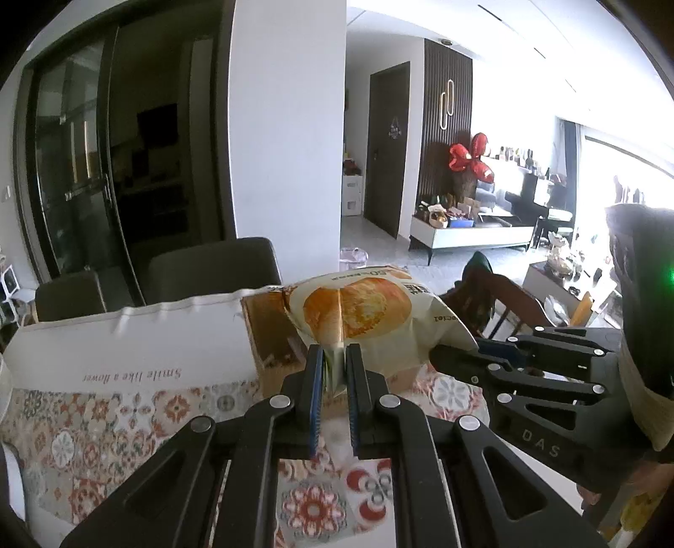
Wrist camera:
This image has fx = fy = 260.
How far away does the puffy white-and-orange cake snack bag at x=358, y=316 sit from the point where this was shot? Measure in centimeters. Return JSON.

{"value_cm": 13.1}

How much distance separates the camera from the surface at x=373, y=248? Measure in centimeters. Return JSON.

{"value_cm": 270.2}

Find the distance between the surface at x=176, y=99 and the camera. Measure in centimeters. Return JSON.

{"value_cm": 97.2}

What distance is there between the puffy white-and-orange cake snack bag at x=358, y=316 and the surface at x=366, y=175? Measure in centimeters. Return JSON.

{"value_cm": 359.5}

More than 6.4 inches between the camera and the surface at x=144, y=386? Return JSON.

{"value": true}

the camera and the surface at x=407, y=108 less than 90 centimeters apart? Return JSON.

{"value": false}

